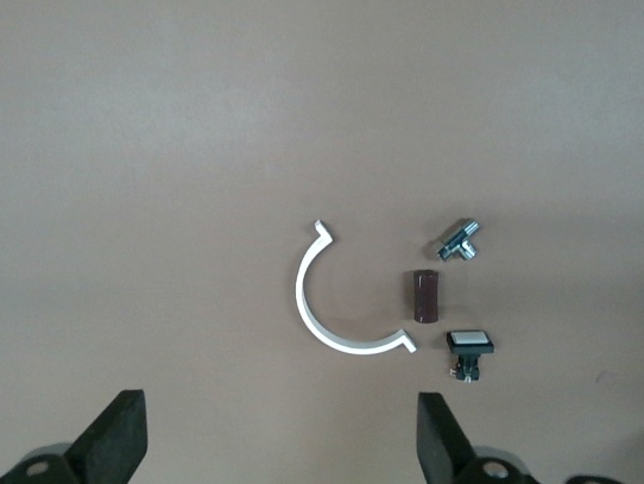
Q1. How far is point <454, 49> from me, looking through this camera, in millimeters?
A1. 529 mm

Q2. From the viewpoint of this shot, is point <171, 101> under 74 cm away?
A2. yes

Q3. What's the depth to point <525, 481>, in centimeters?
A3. 10.4 cm

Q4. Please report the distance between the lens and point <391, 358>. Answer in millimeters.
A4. 598 mm

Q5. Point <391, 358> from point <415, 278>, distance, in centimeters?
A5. 11.3 cm

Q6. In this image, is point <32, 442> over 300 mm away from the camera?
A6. yes

